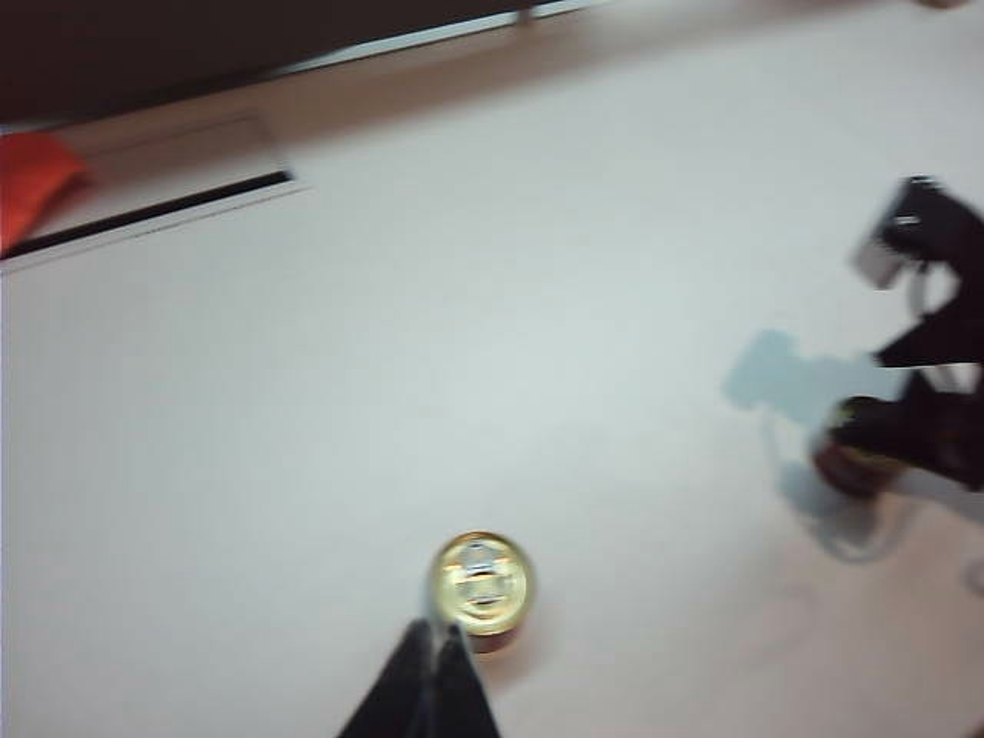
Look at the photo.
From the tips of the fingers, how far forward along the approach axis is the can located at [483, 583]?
6.8 inches.
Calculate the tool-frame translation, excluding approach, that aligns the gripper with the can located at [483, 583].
0.1 inches left / 6.6 inches down.
